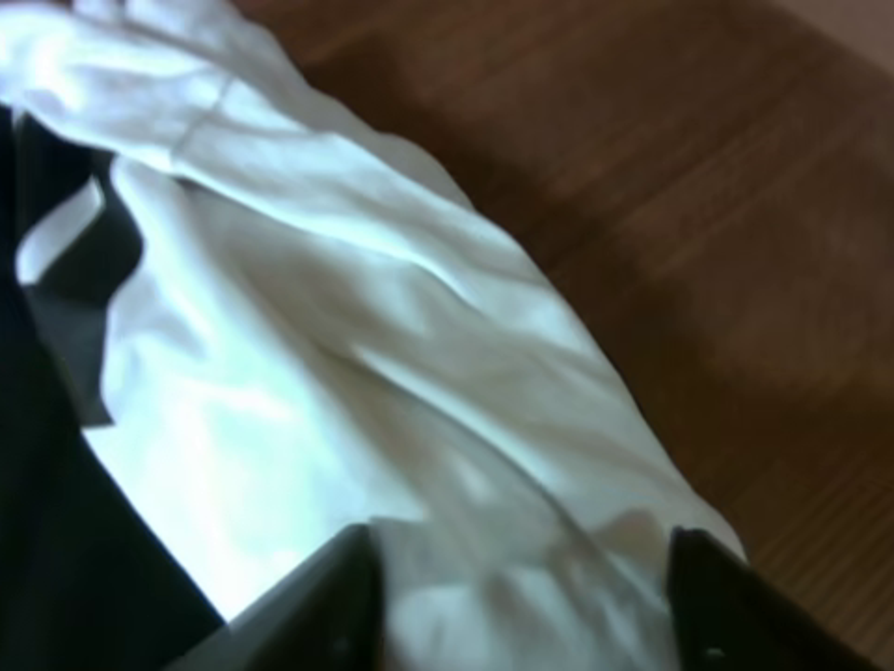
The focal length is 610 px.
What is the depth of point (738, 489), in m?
0.147
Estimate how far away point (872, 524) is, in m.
0.140
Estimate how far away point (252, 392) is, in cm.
10.6
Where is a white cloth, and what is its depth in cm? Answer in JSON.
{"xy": [362, 379], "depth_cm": 11.0}
